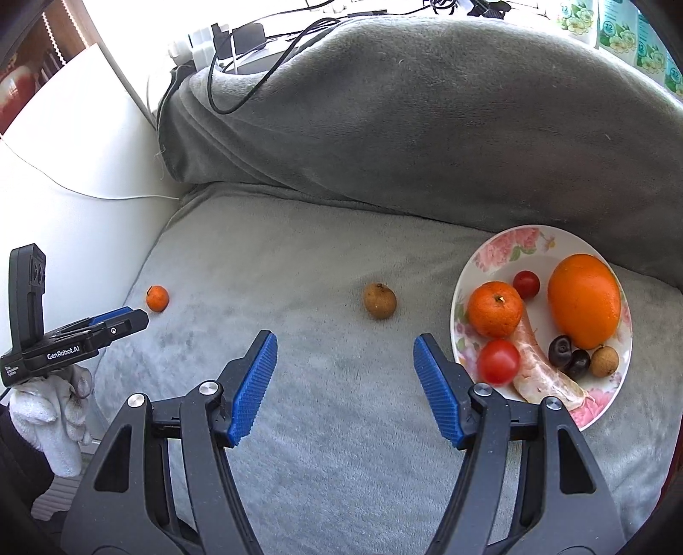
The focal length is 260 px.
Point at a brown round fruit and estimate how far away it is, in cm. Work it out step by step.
Location: (378, 297)
Opposite edges: (365, 287), (392, 313)
Size in pixels = sqrt((392 - 365)^2 + (313 - 287)^2) = 37 px
Real size ≈ 3.1 cm
Distance from the camera = focal length * real size / size in pixels = 260 * 3.1 / 37 = 21.8 cm
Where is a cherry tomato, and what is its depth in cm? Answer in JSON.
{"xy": [499, 359], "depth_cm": 13.9}
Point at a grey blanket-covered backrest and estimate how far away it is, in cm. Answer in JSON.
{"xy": [491, 126], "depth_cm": 14.2}
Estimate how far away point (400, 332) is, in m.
0.21
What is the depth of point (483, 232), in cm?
23.4
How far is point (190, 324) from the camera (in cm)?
27.9
